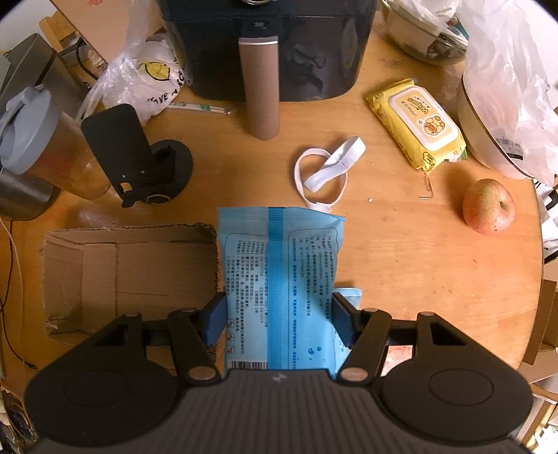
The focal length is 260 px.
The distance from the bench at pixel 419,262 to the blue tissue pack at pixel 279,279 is 23cm.
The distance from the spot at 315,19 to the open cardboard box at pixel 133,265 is 33cm.
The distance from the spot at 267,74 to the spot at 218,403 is 23cm.
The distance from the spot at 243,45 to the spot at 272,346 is 21cm.
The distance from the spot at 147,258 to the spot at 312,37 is 30cm.
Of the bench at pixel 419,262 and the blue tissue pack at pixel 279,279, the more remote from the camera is the bench.
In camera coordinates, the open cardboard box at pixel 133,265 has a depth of 27cm.
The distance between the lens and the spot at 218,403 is 5cm.
